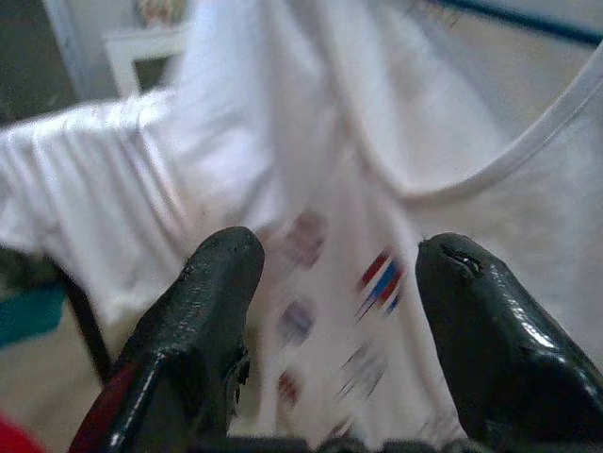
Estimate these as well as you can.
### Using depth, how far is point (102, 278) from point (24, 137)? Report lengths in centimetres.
21.1cm

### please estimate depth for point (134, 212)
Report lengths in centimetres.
51.4cm

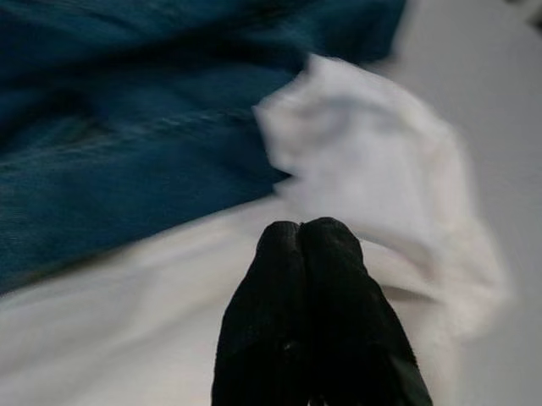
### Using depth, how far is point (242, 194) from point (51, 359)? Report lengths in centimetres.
11.8cm

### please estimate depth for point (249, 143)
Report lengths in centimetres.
21.2cm

